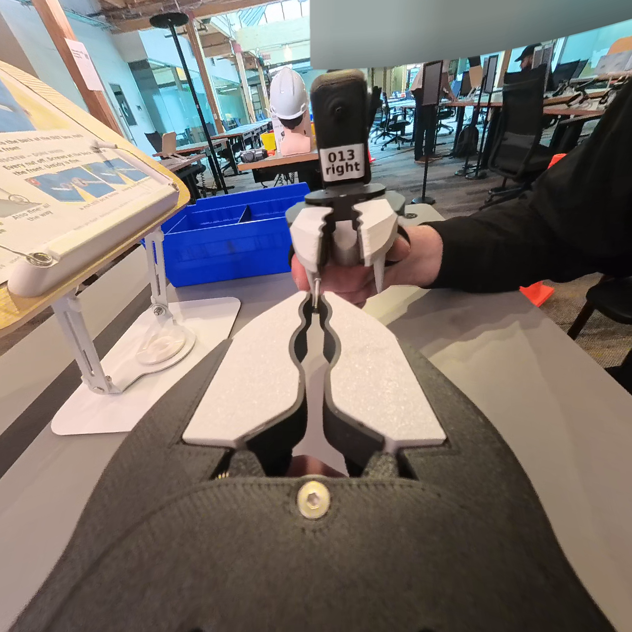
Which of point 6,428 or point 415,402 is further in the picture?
point 6,428

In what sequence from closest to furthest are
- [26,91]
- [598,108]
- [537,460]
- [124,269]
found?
[537,460] → [26,91] → [124,269] → [598,108]

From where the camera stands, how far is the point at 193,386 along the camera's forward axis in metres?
0.076

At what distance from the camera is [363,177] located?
0.253m

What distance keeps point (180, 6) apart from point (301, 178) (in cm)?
633.9

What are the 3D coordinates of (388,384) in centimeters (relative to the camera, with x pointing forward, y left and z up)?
(7.7, -2.1, -2.0)

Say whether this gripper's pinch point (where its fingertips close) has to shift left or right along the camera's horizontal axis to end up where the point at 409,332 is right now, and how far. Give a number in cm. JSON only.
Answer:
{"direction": "right", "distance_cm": 11.3}

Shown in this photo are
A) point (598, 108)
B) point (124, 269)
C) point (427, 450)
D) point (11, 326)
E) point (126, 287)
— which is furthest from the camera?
point (598, 108)

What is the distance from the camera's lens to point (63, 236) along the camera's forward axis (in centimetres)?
18.9

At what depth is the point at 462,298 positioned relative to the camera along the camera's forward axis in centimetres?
35.9

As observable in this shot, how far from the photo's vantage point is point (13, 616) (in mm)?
172

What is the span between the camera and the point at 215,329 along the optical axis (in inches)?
14.81

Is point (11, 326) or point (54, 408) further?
point (54, 408)

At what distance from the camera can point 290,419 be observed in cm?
6.8

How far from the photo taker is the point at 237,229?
0.416 metres

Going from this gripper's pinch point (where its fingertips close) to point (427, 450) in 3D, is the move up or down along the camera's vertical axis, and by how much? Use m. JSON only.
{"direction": "down", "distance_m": 0.041}

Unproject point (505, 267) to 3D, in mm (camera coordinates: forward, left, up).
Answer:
(332, -238, 61)

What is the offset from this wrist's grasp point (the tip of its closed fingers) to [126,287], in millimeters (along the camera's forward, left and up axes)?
(381, 373, 46)

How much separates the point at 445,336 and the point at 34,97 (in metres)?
0.524

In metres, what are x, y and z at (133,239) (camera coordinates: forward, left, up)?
(0.257, 0.177, 0.074)

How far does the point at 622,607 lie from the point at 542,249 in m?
0.322

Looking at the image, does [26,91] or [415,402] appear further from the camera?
[26,91]

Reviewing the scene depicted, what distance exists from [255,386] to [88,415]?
1.056 feet

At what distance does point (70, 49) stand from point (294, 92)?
11.563 feet

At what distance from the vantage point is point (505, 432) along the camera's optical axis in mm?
219

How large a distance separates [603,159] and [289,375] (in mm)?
405

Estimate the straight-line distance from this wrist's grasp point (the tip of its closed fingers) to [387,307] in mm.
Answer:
244
